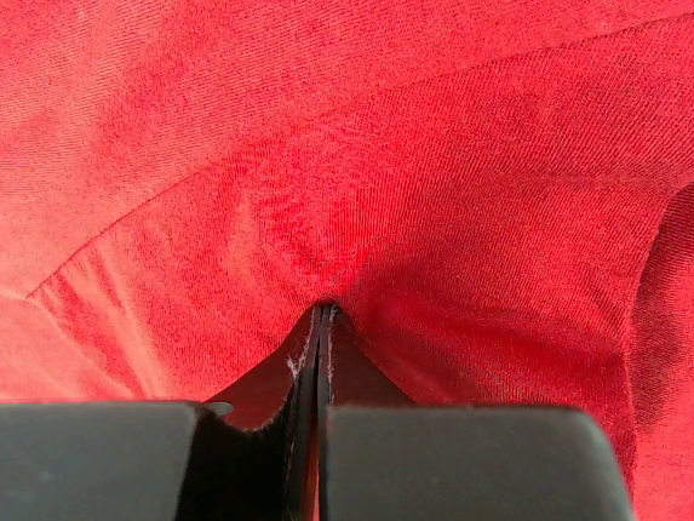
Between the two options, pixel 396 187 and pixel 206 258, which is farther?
pixel 206 258

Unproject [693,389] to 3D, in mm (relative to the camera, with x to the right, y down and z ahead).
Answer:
(93, 35, 129)

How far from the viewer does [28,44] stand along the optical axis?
0.118m

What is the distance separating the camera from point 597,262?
12.1 centimetres

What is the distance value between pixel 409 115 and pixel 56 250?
0.123 metres

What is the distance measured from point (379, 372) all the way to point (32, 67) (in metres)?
0.117

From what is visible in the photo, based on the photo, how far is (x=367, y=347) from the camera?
0.142 metres

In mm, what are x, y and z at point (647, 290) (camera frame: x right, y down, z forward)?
(76, 7, 120)

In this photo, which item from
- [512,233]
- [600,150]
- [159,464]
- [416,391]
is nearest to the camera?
[159,464]

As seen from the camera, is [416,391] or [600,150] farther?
[416,391]

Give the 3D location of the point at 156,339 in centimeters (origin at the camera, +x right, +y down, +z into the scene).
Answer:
(-6.3, 2.6, 15.7)

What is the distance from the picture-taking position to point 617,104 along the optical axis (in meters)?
0.096

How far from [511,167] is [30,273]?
158 millimetres

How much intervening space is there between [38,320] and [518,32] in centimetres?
19.5

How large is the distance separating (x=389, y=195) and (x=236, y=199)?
0.042 meters

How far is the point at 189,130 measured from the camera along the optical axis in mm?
119

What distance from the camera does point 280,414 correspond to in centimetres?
6.9

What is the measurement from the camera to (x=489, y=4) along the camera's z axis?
0.092 m

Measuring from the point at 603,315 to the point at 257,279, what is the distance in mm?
95

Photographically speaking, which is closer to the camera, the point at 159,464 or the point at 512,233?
the point at 159,464

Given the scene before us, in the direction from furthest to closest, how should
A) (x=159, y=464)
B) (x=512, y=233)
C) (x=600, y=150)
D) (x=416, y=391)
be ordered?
(x=416, y=391)
(x=512, y=233)
(x=600, y=150)
(x=159, y=464)

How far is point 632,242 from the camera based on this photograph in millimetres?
115

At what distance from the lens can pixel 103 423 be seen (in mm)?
33
